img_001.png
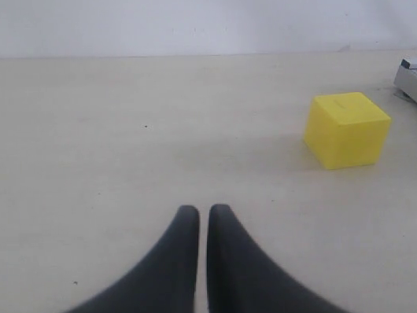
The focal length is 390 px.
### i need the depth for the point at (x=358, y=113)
409 mm

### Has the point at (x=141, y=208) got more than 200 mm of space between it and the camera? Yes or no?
yes

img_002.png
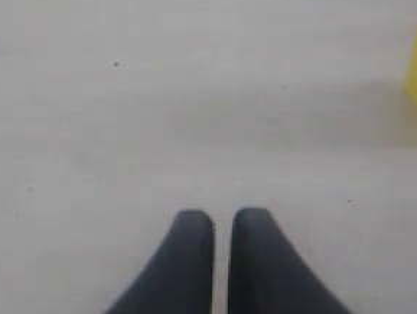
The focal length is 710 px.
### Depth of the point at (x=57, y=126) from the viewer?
428 mm

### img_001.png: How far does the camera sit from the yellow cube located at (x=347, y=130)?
396 mm

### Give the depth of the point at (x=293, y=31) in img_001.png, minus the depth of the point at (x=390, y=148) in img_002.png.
257 mm

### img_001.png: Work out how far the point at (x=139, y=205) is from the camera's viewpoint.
369 mm

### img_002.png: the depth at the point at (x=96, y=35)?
513 mm

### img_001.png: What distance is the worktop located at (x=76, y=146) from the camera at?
444 mm

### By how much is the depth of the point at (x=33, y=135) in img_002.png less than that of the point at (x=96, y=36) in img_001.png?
201 mm

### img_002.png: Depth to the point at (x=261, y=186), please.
389 mm

